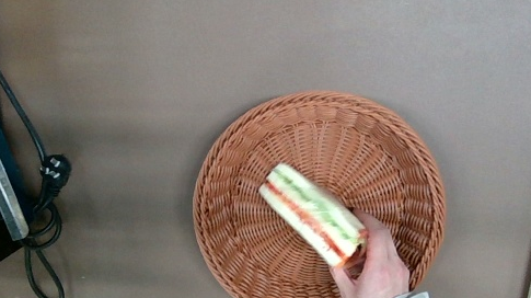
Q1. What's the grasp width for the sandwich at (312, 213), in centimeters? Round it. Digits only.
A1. 5

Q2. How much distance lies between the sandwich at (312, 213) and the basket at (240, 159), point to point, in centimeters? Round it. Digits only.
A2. 12

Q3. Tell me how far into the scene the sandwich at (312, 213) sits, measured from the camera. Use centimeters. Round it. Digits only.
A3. 46

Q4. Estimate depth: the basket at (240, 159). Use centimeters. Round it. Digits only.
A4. 52

